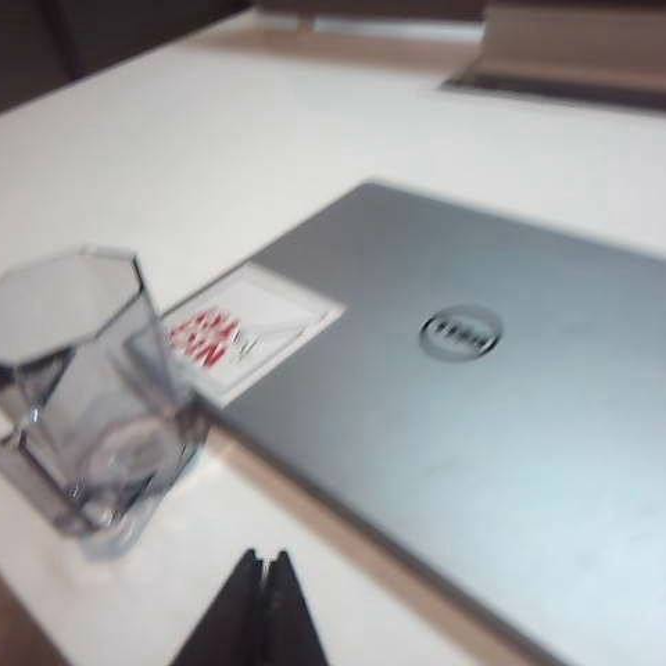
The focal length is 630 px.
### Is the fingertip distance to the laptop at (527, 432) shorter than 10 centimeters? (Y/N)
N

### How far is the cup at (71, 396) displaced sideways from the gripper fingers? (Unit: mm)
left 92 millimeters

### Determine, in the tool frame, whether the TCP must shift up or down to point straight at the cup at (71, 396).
down

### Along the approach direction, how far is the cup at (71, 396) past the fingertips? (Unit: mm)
129 millimeters

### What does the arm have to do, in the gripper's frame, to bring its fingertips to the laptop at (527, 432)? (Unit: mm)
right 92 millimeters / down 96 millimeters / forward 147 millimeters

